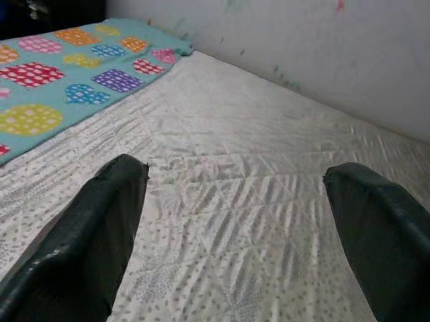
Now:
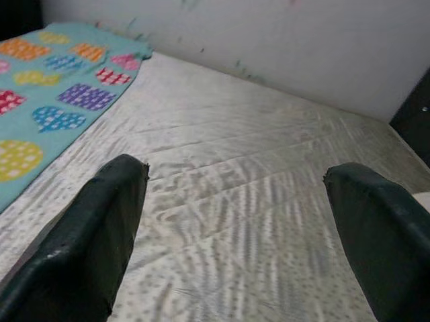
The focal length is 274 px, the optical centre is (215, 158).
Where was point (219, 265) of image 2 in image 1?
[185, 243]
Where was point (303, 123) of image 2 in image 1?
[330, 134]
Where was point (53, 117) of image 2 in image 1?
[82, 93]
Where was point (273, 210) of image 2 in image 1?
[261, 208]
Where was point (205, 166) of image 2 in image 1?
[207, 155]
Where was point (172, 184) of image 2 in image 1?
[168, 164]
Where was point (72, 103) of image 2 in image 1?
[103, 84]
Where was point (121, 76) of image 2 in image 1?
[156, 67]
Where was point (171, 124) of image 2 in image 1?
[188, 114]
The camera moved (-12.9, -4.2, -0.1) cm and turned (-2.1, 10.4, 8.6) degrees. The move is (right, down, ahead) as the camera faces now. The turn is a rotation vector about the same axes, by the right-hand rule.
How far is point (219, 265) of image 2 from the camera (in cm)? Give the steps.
In image 1: (185, 243)
Lens distortion: small
Corrected for the turn = (185, 243) rotated by (2.1, -10.4, -8.6) degrees = (147, 242)
Shift in x = 147 - 219 = -72 px
Pixels from centre = 147 - 215 = -68 px
Depth = (focal length * move right - pixels from centre * move ahead) / shift = (274 * (-12.9) - (-68) * (-0.1)) / (-72) = (-3534.6 - 6.8) / (-72) = -3541.4 / (-72) = 49.2 cm
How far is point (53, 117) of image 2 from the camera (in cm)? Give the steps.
In image 1: (82, 93)
Lens distortion: small
Corrected for the turn = (82, 93) rotated by (2.1, -10.4, -8.6) degrees = (2, 101)
Shift in x = 2 - 53 = -51 px
Pixels from centre = 2 - 215 = -213 px
Depth = (focal length * move right - pixels from centre * move ahead) / shift = (274 * (-12.9) - (-213) * (-0.1)) / (-51) = (-3534.6 - 21.3) / (-51) = -3555.9 / (-51) = 69.7 cm
